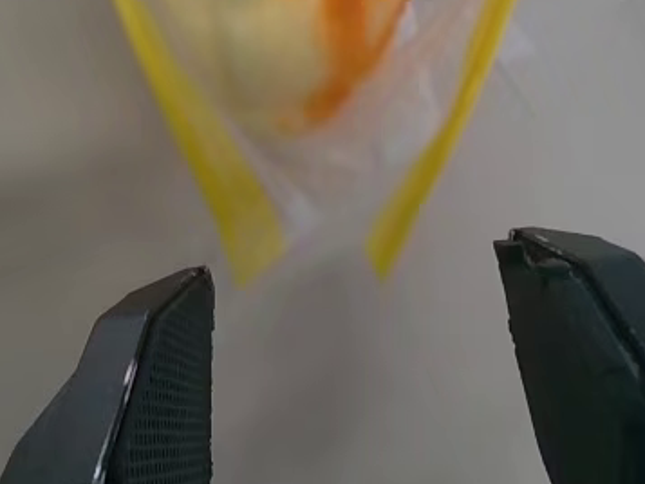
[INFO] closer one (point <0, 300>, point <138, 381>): Point <138, 381>.
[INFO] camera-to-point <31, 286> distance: 4 inches.
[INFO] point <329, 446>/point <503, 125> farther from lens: Point <503, 125>.
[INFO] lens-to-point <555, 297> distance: 3 inches.
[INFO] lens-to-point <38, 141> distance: 5 inches.
